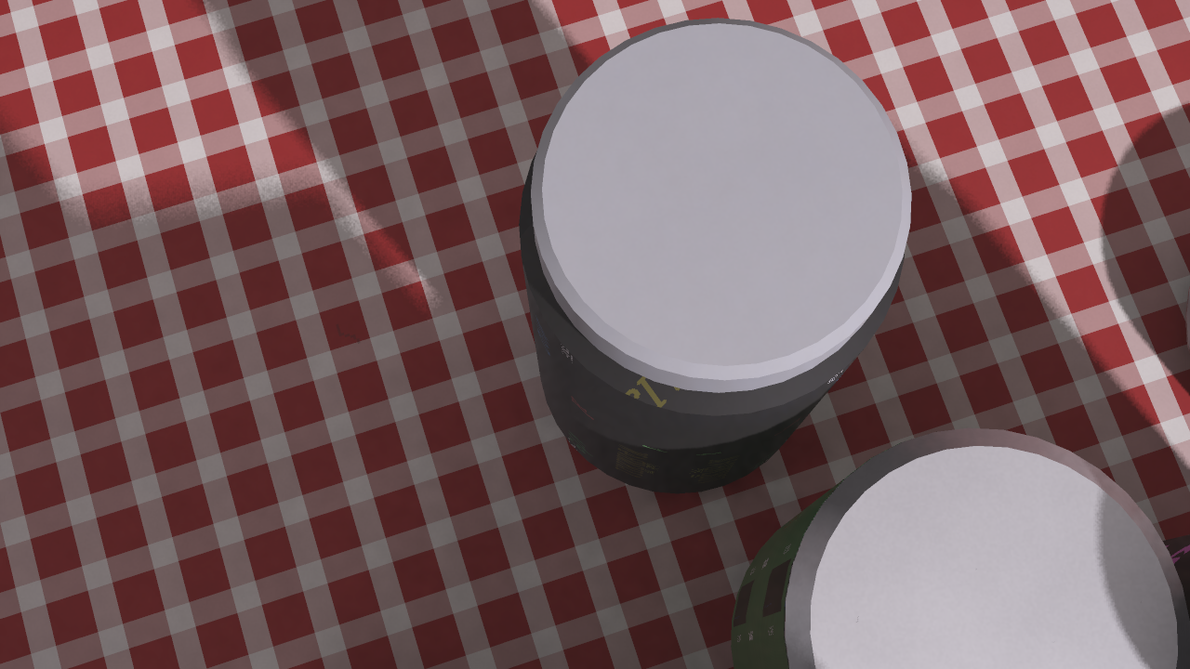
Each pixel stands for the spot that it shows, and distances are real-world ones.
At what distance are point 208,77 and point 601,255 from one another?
0.652 feet

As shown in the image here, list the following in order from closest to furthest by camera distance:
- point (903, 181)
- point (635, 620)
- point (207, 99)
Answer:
point (903, 181)
point (635, 620)
point (207, 99)

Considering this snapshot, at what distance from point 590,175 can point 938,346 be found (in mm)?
167

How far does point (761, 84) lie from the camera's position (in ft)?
0.827

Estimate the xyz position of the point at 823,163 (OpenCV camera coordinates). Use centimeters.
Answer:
(3.9, -2.9, 24.9)

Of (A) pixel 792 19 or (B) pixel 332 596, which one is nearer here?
(B) pixel 332 596

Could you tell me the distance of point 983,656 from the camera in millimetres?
259

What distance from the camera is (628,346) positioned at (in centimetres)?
24.2

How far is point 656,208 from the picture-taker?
24.7 cm

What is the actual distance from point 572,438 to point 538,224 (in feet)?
0.396

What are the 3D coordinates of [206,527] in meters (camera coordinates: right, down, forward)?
(-0.100, 0.050, 0.373)

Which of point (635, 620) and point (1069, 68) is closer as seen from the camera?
point (635, 620)

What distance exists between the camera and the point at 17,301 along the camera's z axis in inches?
15.20

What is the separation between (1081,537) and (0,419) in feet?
0.887

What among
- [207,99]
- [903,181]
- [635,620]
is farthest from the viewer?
[207,99]

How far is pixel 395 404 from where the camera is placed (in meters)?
0.380

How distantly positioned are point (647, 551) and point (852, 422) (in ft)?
0.209

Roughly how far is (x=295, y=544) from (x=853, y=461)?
0.146 meters

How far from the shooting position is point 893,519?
0.867 feet

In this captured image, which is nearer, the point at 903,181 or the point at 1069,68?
the point at 903,181

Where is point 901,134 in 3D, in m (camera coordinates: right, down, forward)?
(0.084, -0.055, 0.398)

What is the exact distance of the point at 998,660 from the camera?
0.848 ft

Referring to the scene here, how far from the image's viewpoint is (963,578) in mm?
262
